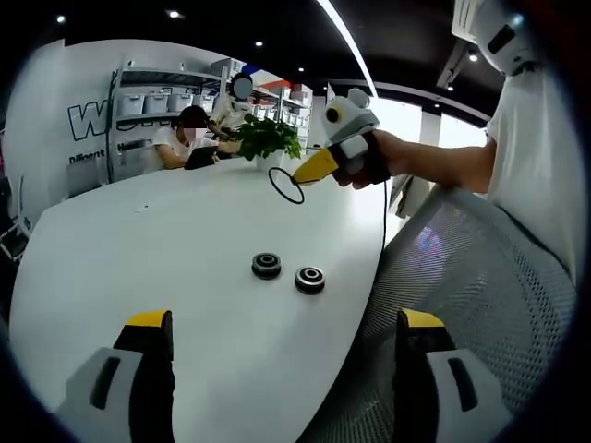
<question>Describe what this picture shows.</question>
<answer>Two small round wheel-like parts sit on a large table while a hand-held gripper at the right holds a thin black loop, with a potted plant, people and storage shelves in the background.</answer>
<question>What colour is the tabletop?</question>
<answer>The tabletop is white.</answer>
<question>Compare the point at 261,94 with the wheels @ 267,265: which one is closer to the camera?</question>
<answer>The wheels @ 267,265.</answer>
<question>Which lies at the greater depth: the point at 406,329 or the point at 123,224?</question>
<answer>The point at 123,224.</answer>
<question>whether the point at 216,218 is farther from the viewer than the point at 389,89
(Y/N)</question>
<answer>N.</answer>
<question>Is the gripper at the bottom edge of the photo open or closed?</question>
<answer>It is open.</answer>
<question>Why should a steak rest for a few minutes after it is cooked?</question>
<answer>Resting helps the meat hold on to its juices when it is cut.</answer>
